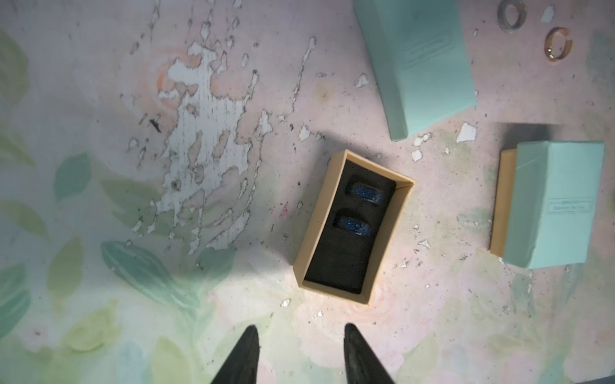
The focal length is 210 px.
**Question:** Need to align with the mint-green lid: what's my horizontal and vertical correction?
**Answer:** right 0.067 meters, up 0.101 meters

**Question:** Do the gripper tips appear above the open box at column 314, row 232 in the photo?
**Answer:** no

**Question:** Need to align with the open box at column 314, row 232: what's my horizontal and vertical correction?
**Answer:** right 0.008 meters, up 0.019 meters

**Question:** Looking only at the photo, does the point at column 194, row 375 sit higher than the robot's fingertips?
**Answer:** no

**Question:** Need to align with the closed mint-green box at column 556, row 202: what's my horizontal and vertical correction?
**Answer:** right 0.165 meters, up 0.028 meters

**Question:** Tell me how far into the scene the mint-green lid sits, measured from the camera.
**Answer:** about 0.122 meters

